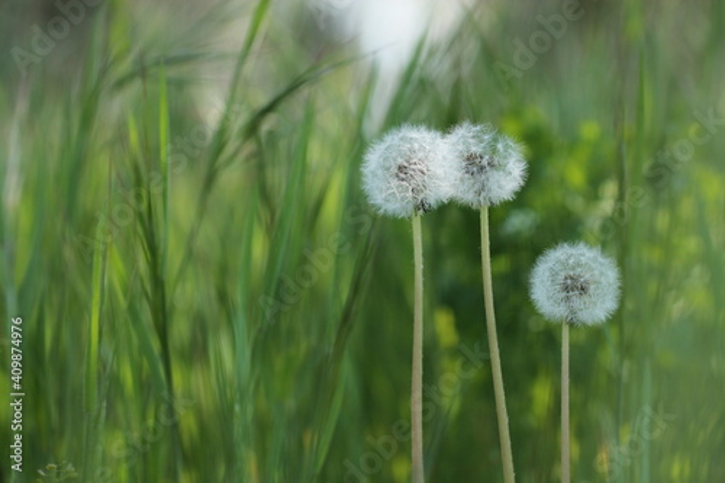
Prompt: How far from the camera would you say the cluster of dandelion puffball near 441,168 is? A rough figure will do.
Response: 672 mm

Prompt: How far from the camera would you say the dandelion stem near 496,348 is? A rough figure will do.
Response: 642 mm

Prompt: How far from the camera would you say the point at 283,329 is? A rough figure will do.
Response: 789 mm

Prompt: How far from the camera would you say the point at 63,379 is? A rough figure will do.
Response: 834 mm

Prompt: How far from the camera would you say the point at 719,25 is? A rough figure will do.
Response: 879 mm

